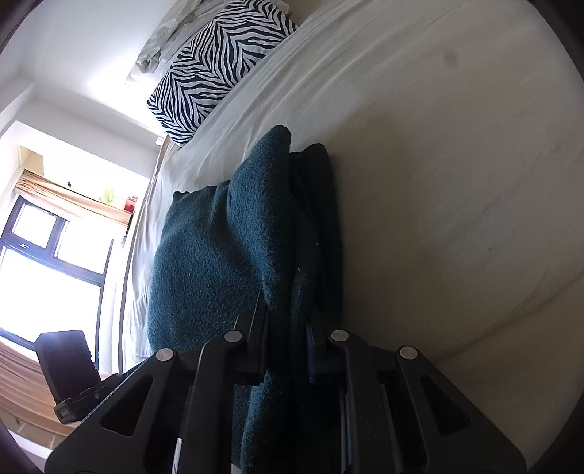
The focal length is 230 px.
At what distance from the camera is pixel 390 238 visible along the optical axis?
0.11 metres

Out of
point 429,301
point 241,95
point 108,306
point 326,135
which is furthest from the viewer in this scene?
point 108,306

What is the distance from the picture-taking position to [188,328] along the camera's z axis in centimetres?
15.7

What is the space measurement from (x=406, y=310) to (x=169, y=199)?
0.57 metres

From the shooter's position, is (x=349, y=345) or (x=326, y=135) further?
(x=326, y=135)

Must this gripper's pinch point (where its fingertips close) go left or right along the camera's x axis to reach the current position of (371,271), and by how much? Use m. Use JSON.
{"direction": "right", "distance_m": 0.045}

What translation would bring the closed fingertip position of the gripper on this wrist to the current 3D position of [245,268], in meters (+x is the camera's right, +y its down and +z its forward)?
(-0.027, -0.014, 0.013)

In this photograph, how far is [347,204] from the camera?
0.460 feet

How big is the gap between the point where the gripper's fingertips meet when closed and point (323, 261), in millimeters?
29

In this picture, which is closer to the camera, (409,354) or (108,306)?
(409,354)

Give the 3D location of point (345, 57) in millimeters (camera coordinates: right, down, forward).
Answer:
(68, -203, 193)

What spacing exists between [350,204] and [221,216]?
104 mm

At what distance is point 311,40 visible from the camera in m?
0.27

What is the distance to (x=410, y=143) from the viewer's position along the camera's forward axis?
117mm

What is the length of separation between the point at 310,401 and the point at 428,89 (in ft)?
0.65

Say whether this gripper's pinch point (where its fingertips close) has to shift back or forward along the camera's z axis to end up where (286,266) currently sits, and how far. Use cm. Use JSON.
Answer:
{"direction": "back", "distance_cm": 2.1}

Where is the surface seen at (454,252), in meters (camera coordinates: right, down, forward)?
(0.080, 0.009, 0.085)

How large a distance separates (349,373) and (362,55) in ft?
0.88

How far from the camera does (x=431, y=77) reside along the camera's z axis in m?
0.11

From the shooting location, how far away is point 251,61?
0.47 metres

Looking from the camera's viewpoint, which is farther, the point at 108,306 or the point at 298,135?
the point at 108,306

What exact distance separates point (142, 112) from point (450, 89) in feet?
7.50

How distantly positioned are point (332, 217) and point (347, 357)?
9.0cm

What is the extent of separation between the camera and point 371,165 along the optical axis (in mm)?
135

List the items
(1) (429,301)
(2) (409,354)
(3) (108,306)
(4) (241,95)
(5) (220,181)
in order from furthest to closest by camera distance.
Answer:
(3) (108,306), (4) (241,95), (5) (220,181), (1) (429,301), (2) (409,354)

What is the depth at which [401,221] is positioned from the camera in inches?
4.35

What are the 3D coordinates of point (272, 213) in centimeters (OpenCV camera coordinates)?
(-0.7, -1.1, 12.2)
